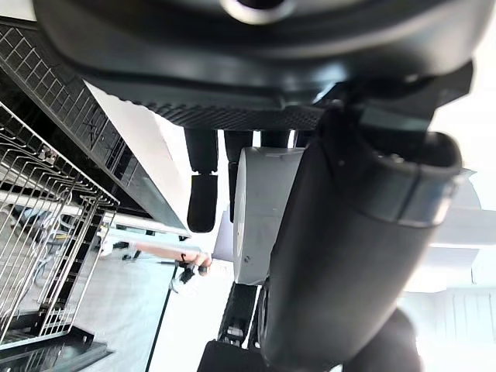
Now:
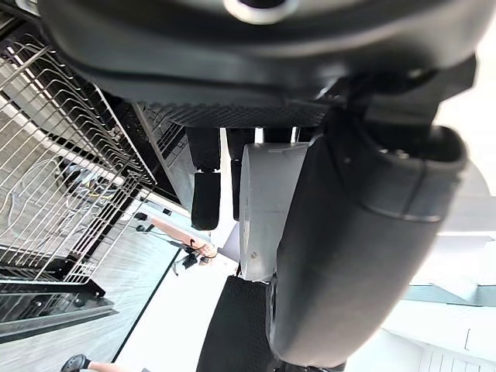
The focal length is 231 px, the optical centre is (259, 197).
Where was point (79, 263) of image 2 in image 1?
[52, 312]
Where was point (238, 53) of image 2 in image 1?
moved
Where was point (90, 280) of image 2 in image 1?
[72, 326]
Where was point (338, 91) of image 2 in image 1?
on the gripper
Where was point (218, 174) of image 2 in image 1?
moved
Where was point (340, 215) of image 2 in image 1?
on the gripper
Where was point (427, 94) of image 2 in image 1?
on the gripper
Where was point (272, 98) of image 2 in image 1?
on the gripper
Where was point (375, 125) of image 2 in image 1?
on the gripper
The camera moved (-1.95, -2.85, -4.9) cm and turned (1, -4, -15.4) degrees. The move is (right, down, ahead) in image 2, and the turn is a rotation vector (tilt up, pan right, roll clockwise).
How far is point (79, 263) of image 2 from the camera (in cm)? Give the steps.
Match in image 1: (52, 312)
Lens distortion: small
Without the rotation = (52, 312) rotated by (-1, 4, 15.4) degrees = (56, 256)
Parallax in x = 56 − 79 = -23 px
Pixels from centre = 56 − 259 = -203 px
Depth = (focal length × move right − pixels from centre × move ahead) / parallax = (231 × (-1.95) − (-203) × (-4.9)) / (-23) = (-450.45 − 994.7) / (-23) = -1445.15 / (-23) = 62.8 cm
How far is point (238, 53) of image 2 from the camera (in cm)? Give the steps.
Match in image 1: it moved, so can't triangulate
Depth by eye ≈ 4.3 cm
